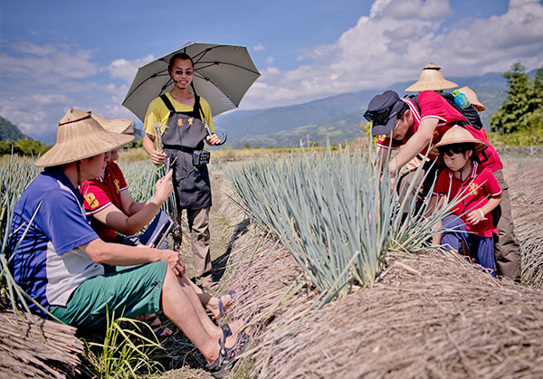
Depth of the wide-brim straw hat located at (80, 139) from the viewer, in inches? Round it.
The wide-brim straw hat located at (80, 139) sits about 63 inches away.
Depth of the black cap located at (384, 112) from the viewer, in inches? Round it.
The black cap located at (384, 112) sits about 77 inches away.
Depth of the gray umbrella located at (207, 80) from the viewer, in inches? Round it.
The gray umbrella located at (207, 80) sits about 120 inches away.
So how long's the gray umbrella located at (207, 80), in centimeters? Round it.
Approximately 96 centimeters.
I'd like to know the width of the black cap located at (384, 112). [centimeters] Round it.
Close to 16 centimeters.
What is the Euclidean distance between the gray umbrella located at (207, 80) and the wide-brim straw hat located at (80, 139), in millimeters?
About 1612 millimeters, straight-line.
